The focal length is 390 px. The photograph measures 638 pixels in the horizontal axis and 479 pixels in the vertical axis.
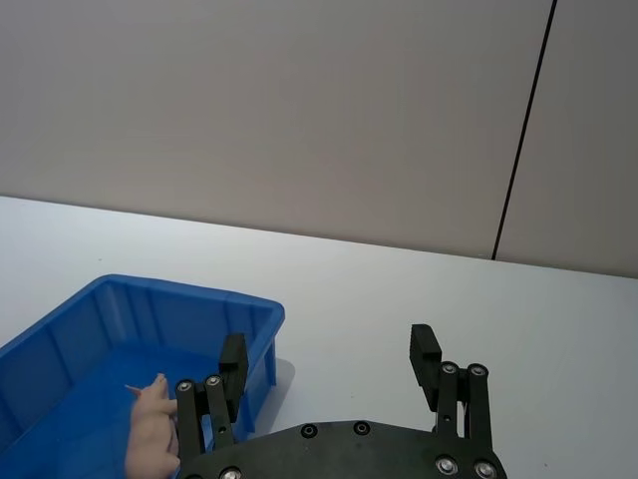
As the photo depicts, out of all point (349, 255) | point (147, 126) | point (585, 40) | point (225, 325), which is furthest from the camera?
point (147, 126)

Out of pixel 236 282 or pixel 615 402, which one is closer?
pixel 615 402

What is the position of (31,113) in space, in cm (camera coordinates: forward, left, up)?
(60.0, 44.1, 19.6)

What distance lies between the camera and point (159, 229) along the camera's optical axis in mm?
587

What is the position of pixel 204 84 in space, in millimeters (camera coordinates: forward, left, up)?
(512, 147, 204)

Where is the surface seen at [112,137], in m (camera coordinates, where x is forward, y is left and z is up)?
(0.585, 0.308, 0.154)

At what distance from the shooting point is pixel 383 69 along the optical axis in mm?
452

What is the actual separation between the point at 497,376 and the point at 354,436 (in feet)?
0.97

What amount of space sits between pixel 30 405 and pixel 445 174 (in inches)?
18.50

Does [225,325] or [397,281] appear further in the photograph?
[397,281]

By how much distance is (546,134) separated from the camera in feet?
1.44

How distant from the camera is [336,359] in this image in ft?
1.19

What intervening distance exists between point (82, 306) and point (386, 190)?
36.7 centimetres

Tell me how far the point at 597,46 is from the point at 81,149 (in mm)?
688

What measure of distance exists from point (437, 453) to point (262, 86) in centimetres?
48.0

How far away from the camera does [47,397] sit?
0.30m

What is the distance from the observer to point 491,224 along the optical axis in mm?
504

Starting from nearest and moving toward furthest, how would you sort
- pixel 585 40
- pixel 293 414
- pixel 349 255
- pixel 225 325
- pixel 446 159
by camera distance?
pixel 293 414, pixel 225 325, pixel 585 40, pixel 446 159, pixel 349 255

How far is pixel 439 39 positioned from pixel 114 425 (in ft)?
1.57

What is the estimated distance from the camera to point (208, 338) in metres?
0.35

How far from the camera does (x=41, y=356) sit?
293 mm

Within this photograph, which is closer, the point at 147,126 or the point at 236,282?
the point at 236,282

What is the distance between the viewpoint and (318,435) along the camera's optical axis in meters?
0.10
